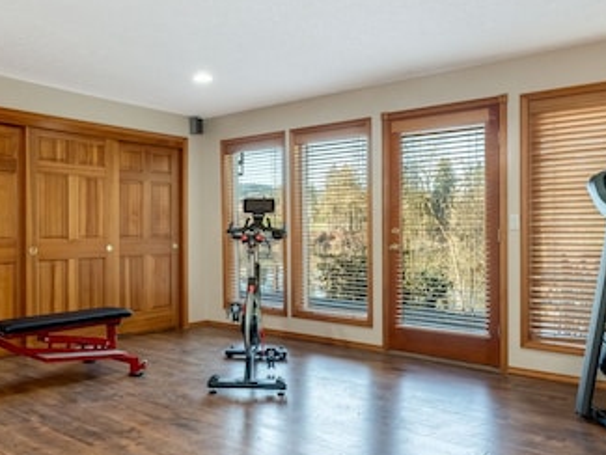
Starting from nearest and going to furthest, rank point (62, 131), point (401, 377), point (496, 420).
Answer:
1. point (496, 420)
2. point (401, 377)
3. point (62, 131)

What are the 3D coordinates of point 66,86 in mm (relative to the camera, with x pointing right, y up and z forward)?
(-2320, 1367, 5117)

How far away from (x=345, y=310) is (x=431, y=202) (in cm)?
137

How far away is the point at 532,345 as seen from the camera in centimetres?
452

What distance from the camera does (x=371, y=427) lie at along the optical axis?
3234mm

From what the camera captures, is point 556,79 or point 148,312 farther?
point 148,312

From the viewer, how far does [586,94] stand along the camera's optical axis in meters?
4.38

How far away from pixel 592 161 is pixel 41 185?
473 cm

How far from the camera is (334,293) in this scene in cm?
563

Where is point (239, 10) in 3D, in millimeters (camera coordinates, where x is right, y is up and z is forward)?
(-419, 1370, 3469)

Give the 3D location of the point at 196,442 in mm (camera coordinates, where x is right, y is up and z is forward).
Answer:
(-593, -1184, 2907)

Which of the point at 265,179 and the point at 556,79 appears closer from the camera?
the point at 556,79

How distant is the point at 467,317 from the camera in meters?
4.87

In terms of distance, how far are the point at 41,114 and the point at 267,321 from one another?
10.4ft

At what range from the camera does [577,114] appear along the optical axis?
175 inches

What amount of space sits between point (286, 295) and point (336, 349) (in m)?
0.89

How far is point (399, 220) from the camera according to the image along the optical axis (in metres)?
5.20

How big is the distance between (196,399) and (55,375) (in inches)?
54.0

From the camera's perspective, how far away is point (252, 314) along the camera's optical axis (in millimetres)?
4091

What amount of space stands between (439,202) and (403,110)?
2.97 ft

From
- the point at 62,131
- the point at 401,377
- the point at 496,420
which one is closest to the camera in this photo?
the point at 496,420

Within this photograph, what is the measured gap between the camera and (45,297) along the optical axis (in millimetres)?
5069

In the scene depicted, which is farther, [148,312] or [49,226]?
[148,312]
